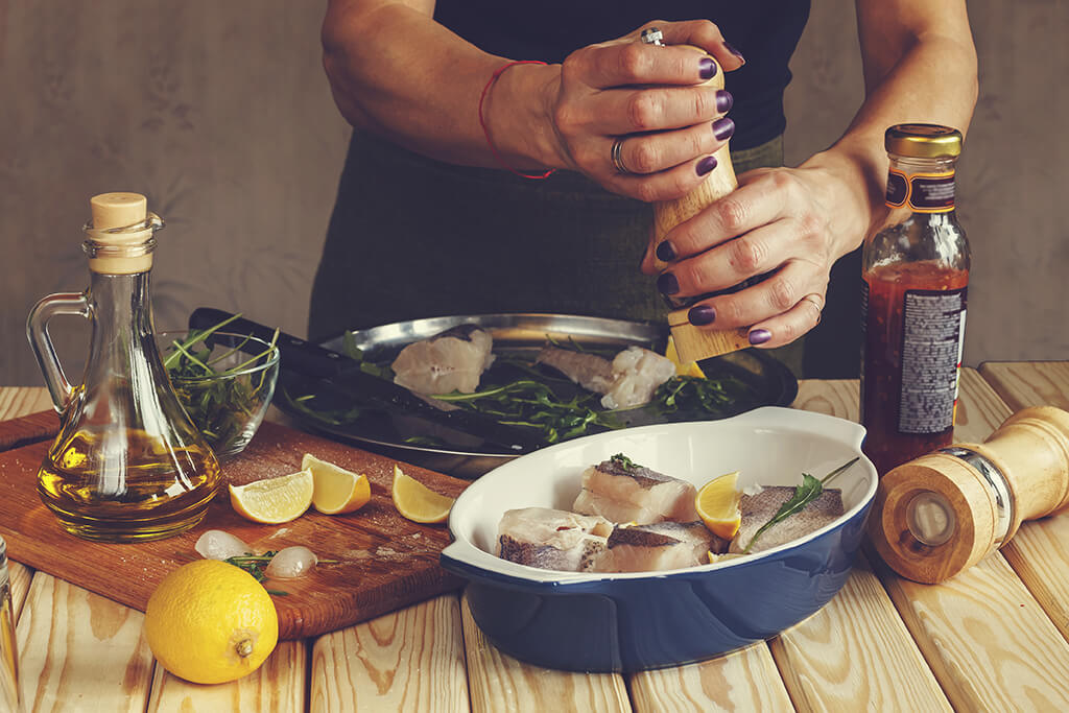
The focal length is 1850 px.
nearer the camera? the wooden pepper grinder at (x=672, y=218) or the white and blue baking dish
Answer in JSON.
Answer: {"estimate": "white and blue baking dish"}
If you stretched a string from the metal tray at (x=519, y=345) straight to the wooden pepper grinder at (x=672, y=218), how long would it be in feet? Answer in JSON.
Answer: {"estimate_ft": 0.9}
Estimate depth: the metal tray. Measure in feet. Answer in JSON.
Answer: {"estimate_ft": 5.0}
